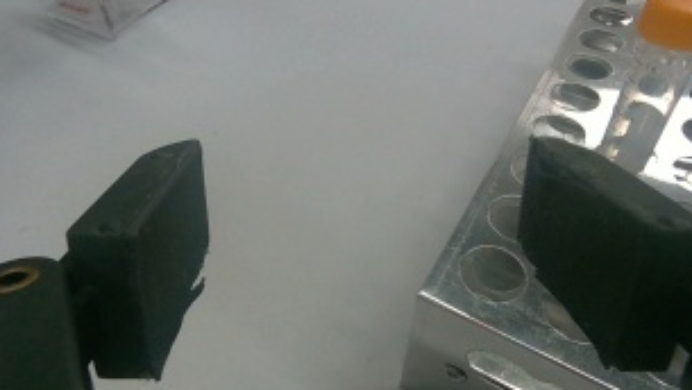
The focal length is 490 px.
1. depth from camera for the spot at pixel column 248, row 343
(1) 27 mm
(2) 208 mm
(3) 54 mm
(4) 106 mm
2
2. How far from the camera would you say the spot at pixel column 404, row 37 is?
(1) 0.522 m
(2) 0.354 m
2
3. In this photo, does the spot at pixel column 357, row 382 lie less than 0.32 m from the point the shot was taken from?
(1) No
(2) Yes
2
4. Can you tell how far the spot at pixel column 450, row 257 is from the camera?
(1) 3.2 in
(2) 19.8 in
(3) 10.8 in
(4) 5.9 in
4
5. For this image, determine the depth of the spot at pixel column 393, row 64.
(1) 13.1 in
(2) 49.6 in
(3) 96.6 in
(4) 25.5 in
1
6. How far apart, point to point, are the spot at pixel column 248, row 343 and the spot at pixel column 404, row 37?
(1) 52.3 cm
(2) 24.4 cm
2
